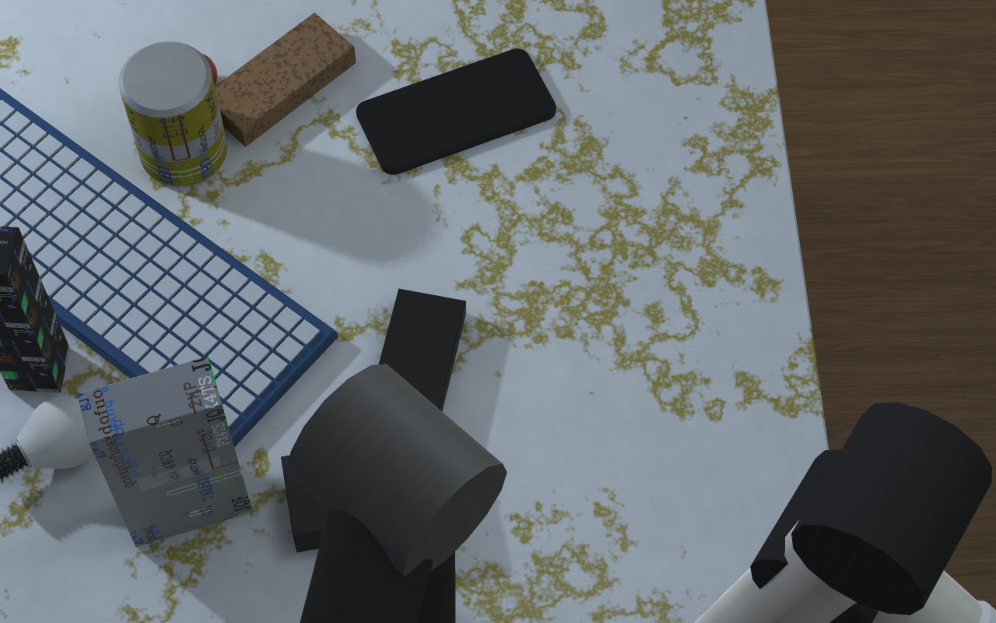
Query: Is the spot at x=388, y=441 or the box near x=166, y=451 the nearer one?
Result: the spot at x=388, y=441
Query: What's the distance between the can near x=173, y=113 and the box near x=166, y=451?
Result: 0.31 m
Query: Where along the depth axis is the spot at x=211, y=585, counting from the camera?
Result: 1.37 m
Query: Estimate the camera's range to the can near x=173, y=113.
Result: 1.45 m
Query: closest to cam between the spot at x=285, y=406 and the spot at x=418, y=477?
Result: the spot at x=418, y=477
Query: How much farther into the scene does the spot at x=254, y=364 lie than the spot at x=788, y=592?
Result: 0.59 m
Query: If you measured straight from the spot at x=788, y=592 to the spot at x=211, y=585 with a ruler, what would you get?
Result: 0.63 m
